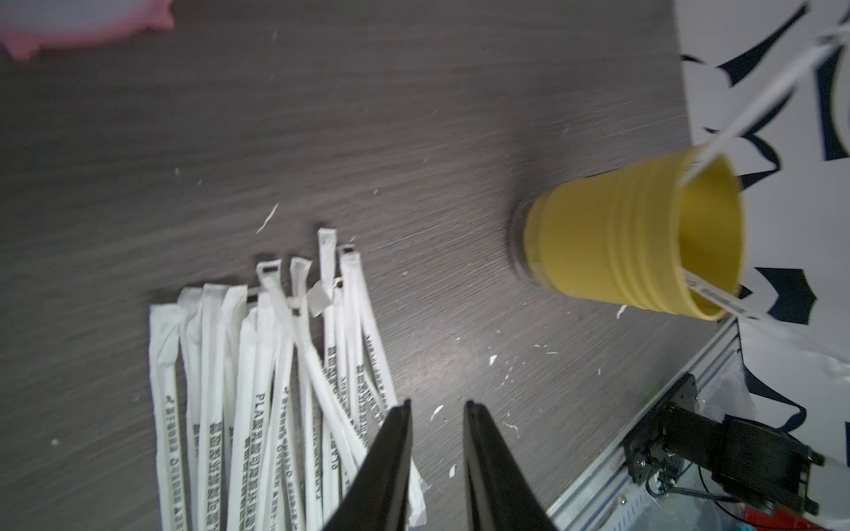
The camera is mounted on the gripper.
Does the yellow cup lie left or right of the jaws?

right

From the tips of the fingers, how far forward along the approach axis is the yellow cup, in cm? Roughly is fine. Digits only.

14

